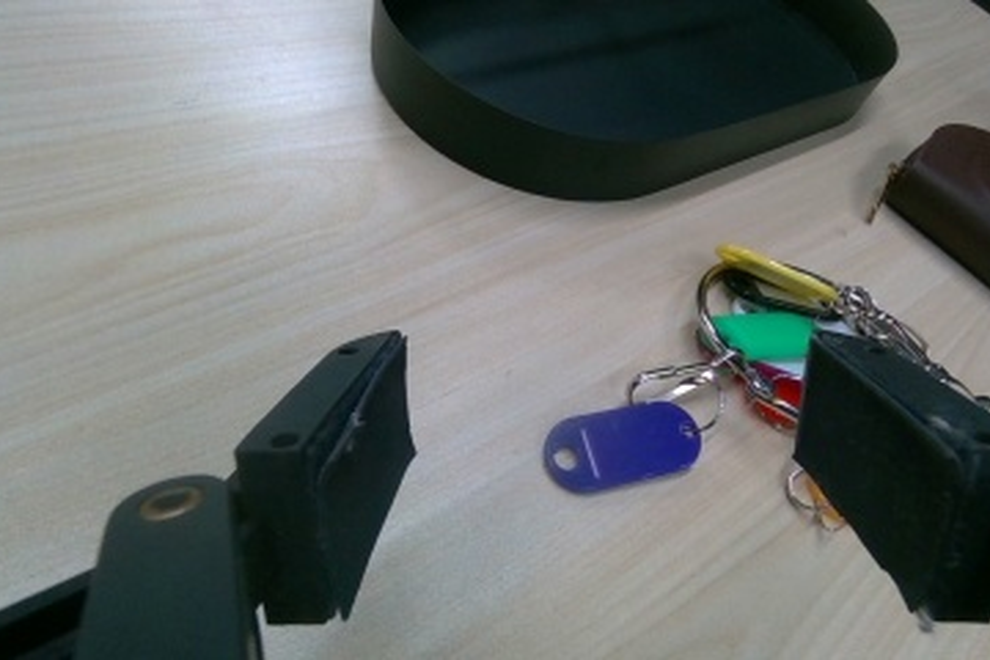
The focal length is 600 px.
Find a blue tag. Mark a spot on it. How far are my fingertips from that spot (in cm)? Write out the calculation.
Where the fingertips would meet: pixel (598, 370), depth ≈ 11.4 cm
Blue tag: pixel (614, 446), depth ≈ 16.6 cm
Forward = object depth − fingertip depth = 16.6 − 11.4 = 5.2 cm
Right of the fingertips ≈ 0.9 cm
Down from the fingertips ≈ 2.5 cm
Straight-line distance = √(forward² + right² + down²) = √(5.2² + 0.9² + 2.5²) = 5.8 cm
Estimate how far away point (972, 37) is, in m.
0.450
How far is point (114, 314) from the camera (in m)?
0.154
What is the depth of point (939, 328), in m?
0.242
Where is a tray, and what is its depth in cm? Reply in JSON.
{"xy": [592, 100], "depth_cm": 26.4}
